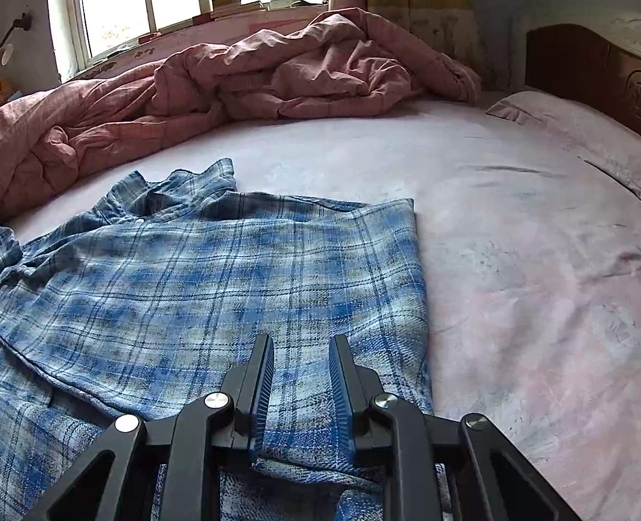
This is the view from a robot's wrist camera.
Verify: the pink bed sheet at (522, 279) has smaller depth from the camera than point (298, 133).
Yes

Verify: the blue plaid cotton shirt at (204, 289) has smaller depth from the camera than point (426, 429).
No

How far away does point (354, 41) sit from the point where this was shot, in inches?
25.2 inches from the camera.

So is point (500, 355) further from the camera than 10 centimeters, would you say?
Yes

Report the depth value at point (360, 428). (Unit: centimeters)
It's roughly 7.2 centimeters from the lens.

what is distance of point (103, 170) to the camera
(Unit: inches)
The depth is 20.0 inches.

